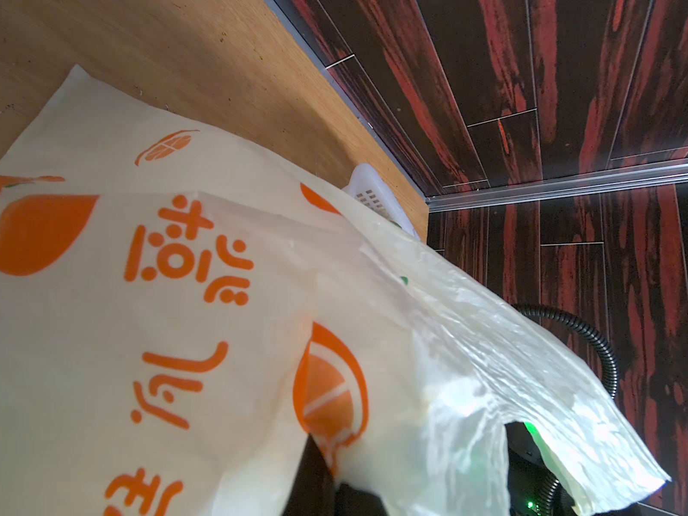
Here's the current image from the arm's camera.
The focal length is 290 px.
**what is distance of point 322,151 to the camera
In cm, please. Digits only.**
45.0

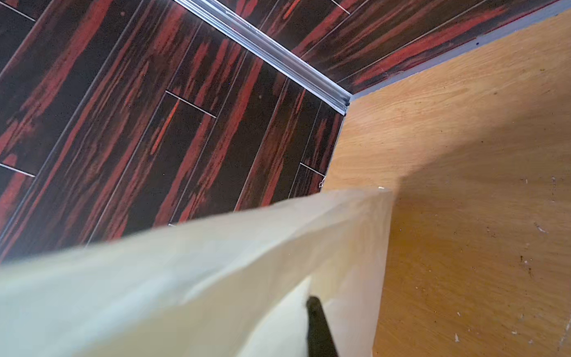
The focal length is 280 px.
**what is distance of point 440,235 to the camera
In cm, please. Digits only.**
32.9

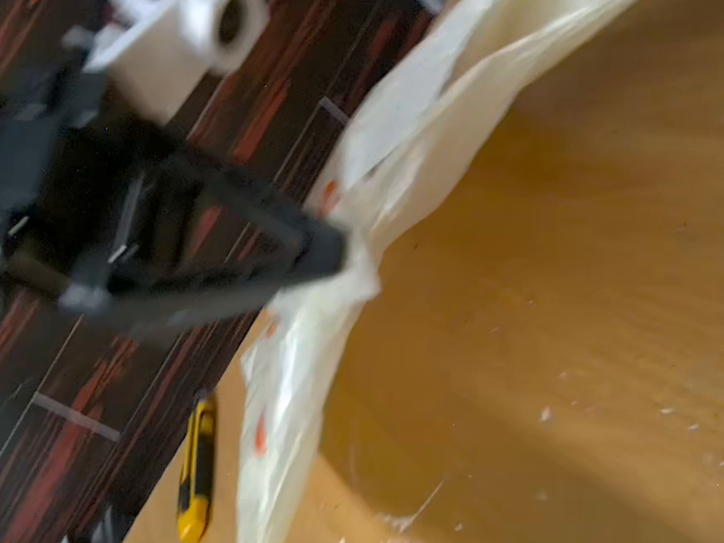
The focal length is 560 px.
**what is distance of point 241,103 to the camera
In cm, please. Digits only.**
63.1

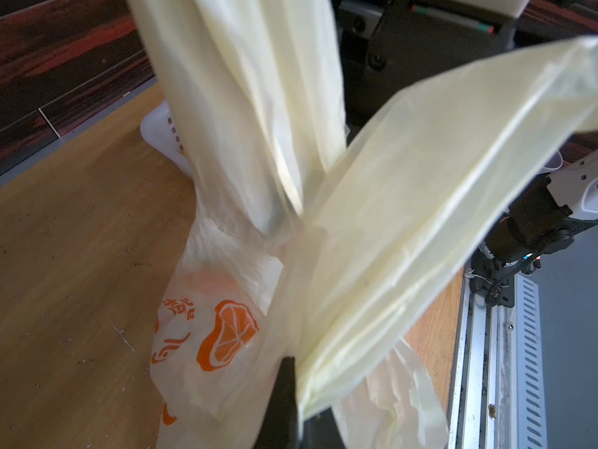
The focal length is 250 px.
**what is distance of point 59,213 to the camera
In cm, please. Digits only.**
36.7

